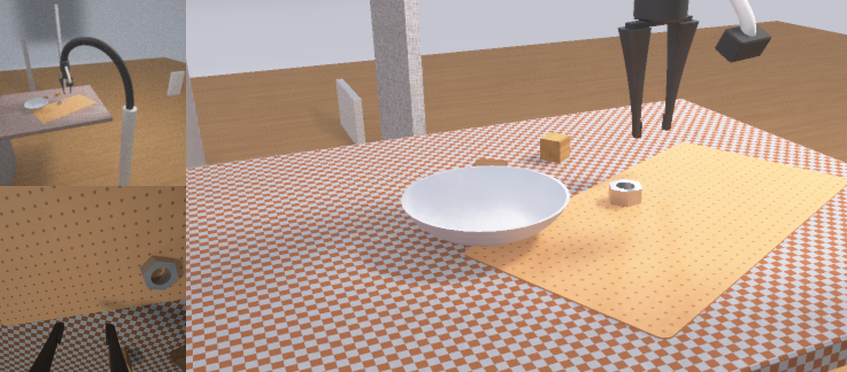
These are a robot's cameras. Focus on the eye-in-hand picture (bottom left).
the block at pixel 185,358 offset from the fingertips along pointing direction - 3.5 cm
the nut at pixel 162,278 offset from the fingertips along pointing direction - 4.1 cm
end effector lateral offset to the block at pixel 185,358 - 14.1 cm to the right
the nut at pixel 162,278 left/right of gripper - right
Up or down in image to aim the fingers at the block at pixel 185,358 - down
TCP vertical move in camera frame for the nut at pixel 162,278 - up
